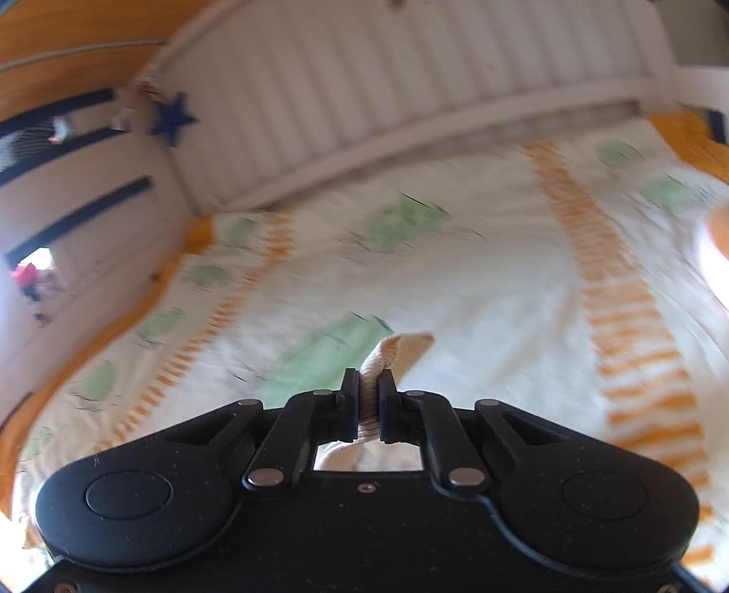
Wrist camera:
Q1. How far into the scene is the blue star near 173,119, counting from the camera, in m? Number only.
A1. 1.093

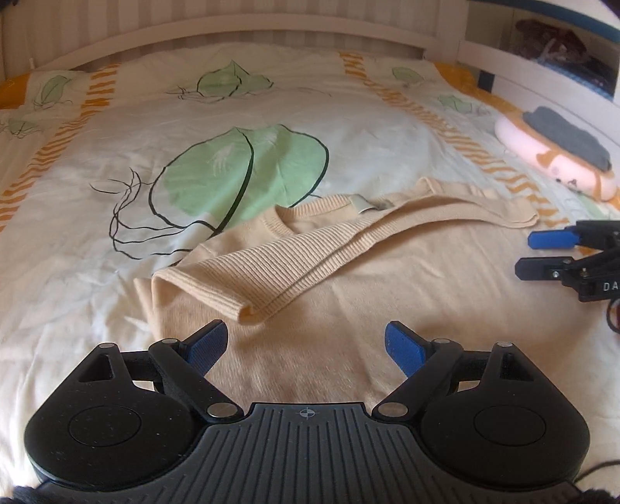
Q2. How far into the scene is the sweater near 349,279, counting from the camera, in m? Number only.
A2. 0.197

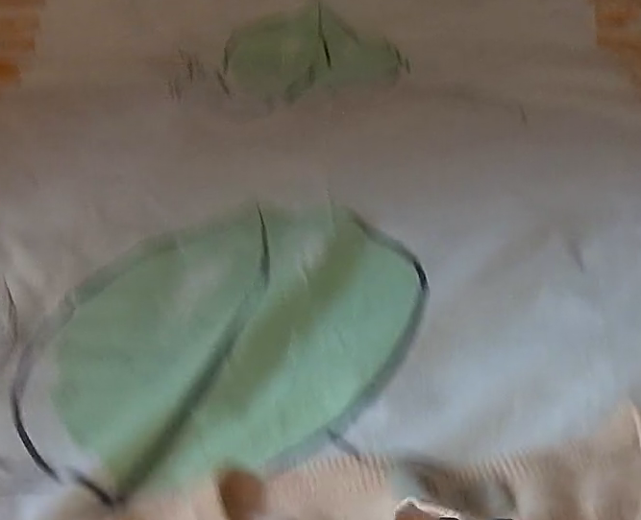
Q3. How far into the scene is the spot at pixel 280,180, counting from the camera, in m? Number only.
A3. 0.559

